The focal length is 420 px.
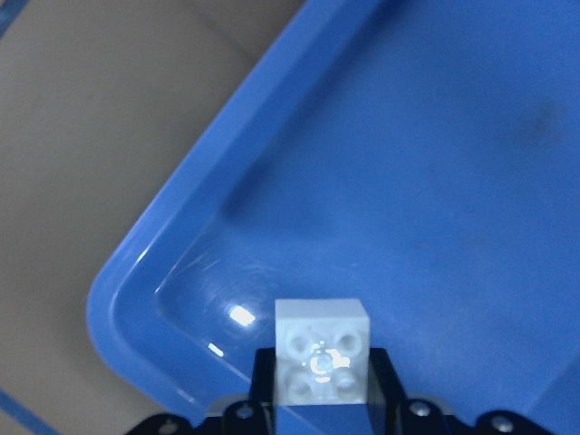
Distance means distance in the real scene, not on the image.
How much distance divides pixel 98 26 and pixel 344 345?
0.677 feet

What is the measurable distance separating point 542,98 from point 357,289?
0.474 feet

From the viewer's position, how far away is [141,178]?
0.762 feet

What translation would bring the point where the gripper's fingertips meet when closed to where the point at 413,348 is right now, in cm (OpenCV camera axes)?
(5.7, 1.7, 8.1)

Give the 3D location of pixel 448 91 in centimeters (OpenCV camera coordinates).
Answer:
(8.4, -6.9, 22.6)

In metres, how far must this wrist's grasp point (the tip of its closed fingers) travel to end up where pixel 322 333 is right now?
0.03

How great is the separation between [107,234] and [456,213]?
195 millimetres

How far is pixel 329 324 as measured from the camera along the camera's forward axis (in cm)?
14.4

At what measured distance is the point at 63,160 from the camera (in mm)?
231

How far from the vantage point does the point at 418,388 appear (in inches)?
5.59

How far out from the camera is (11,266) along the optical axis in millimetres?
237

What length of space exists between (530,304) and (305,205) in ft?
0.46

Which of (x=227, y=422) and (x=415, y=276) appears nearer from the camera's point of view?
(x=227, y=422)

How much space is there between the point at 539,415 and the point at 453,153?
15.8 centimetres

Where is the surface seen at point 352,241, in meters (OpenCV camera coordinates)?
(0.033, 0.012, 0.235)

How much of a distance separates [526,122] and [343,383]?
0.575 ft

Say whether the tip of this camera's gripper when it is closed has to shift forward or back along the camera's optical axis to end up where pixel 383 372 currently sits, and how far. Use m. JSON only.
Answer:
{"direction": "back", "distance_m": 0.025}

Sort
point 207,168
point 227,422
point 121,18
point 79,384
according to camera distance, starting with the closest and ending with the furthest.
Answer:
point 227,422 < point 207,168 < point 121,18 < point 79,384

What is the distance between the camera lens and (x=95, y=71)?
0.743ft

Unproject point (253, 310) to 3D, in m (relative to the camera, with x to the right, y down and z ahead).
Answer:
(-0.022, 0.052, 0.238)

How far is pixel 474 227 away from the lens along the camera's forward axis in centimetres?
23.3

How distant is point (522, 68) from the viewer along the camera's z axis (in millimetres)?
225

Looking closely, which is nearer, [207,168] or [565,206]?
[207,168]

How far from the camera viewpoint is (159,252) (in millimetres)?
214

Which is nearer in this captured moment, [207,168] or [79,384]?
[207,168]

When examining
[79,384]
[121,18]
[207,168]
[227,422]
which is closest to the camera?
[227,422]

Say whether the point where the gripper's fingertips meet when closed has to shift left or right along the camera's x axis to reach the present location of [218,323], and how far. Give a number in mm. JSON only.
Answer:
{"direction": "left", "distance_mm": 54}
